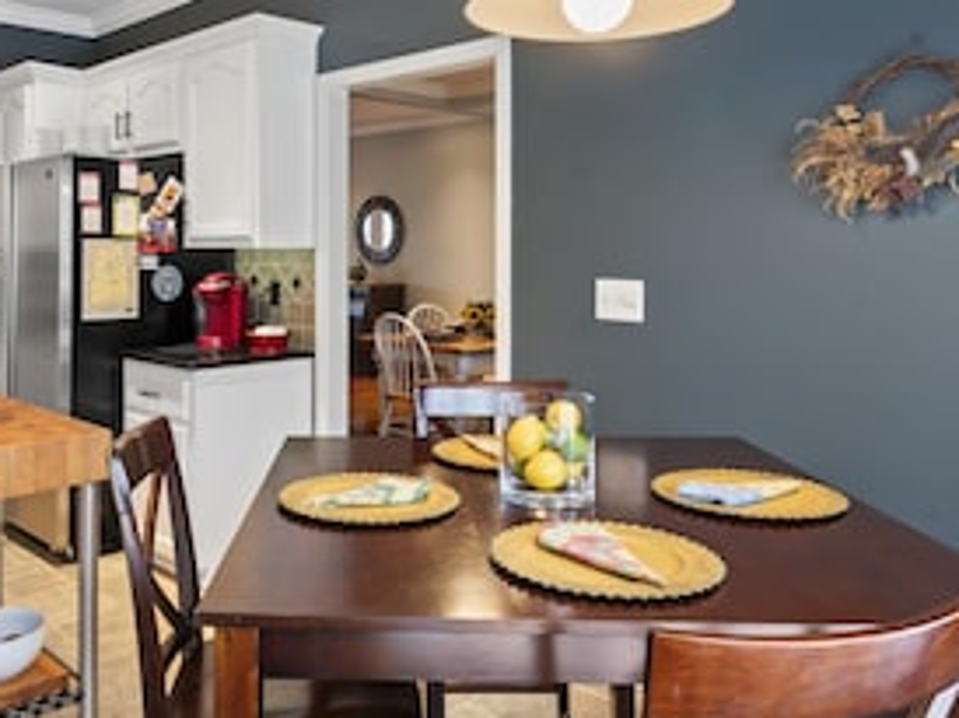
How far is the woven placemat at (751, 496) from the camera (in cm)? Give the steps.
Opposite edges: (651, 485), (850, 504)
Real size ≈ 36.7 cm
Apparent size = sqrt((850 - 651)^2 + (504 - 485)^2) = 200 px
Focal length ≈ 930 px
Distance = focal length * real size / apparent size = 930 * 36.7 / 200 = 170.7 cm
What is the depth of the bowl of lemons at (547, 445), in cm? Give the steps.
Opposite edges: (547, 394), (547, 512)
Real size ≈ 21.9 cm
Apparent size = 512 - 394 = 118 px
Distance = focal length * real size / apparent size = 930 * 21.9 / 118 = 172.6 cm
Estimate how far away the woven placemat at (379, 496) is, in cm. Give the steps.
Opposite edges: (276, 501), (460, 501)
Real size ≈ 33.2 cm
Apparent size = 460 - 276 = 184 px
Distance = focal length * real size / apparent size = 930 * 33.2 / 184 = 167.8 cm
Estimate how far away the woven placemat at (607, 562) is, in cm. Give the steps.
Opposite edges: (489, 561), (725, 562)
Real size ≈ 34.7 cm
Apparent size = sqrt((725 - 489)^2 + (562 - 561)^2) = 236 px
Distance = focal length * real size / apparent size = 930 * 34.7 / 236 = 136.7 cm
